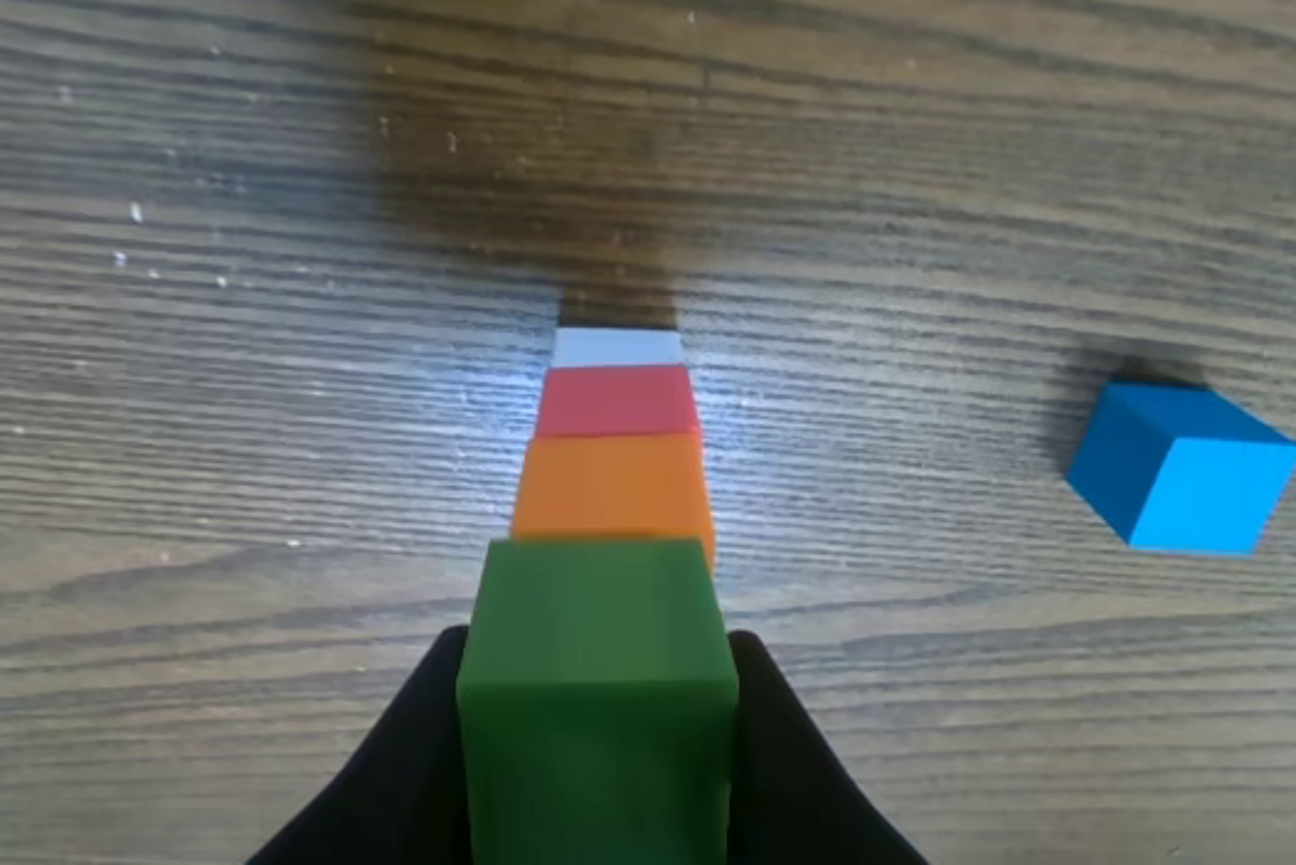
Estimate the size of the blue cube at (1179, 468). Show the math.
Physical size ≈ 3.8 cm
Endpoints: (1139, 549), (1216, 394)
Apparent size = √((1216 - 1139)² + (549 - 394)²) = 173 px
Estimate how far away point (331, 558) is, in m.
0.198
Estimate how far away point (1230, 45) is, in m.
0.146
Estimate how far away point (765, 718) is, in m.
0.075
